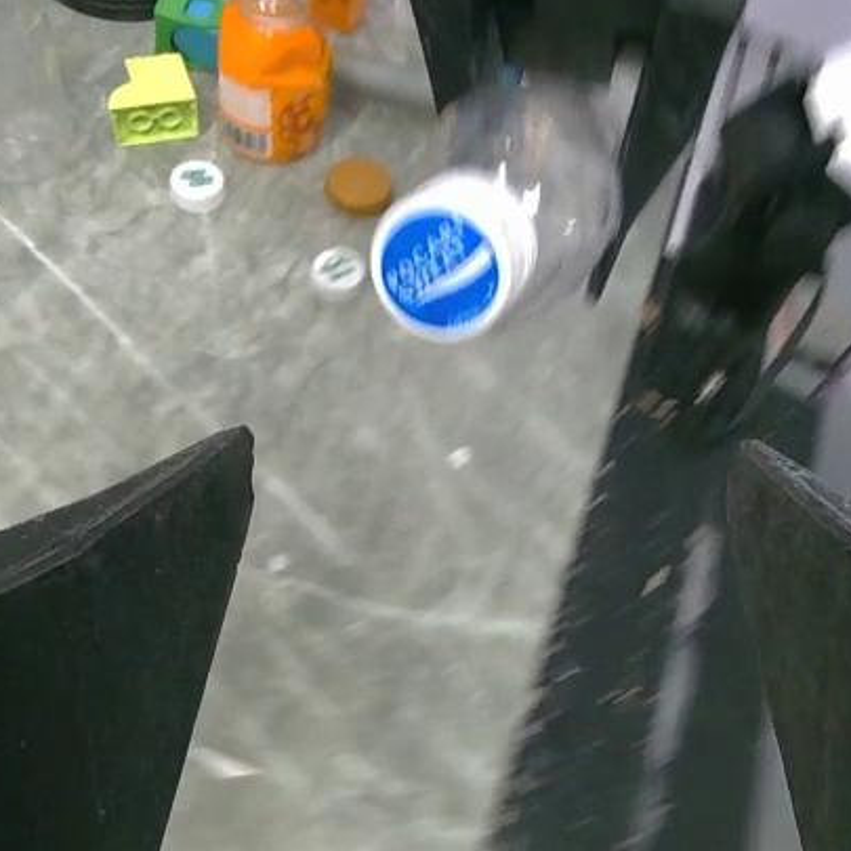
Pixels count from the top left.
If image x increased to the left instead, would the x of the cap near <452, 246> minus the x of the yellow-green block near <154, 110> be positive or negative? Negative
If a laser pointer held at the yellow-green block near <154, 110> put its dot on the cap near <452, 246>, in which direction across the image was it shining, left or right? Right
